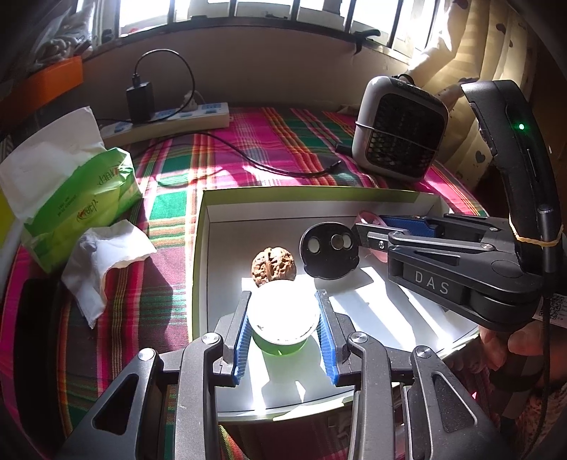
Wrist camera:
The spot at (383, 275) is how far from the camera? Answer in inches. 6.4
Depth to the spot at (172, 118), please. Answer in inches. 10.8
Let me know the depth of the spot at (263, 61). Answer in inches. 14.4
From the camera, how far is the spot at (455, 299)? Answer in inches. 2.6
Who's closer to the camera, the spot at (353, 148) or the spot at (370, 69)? spot at (353, 148)
